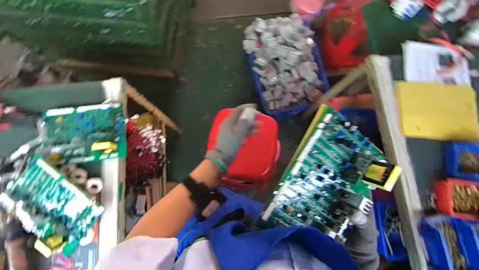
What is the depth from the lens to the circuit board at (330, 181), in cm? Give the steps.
Opposite edges: (332, 110), (268, 227)
Actual span across the line of sight ≈ 22.8 cm
Span in pixels = √((332 − 268)² + (227 − 110)²) = 133 px
Focal length ≈ 220 px
Depth = focal length × actual span ÷ span in pixels = 220 × 22.8 ÷ 133 = 37.7 cm
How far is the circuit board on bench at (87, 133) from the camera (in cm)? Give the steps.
Opposite edges: (37, 149), (126, 139)
Actual span across the line of sight ≈ 26.8 cm
Span in pixels = √((126 − 37)² + (149 − 139)²) = 90 px
Depth = focal length × actual span ÷ span in pixels = 220 × 26.8 ÷ 90 = 65.5 cm
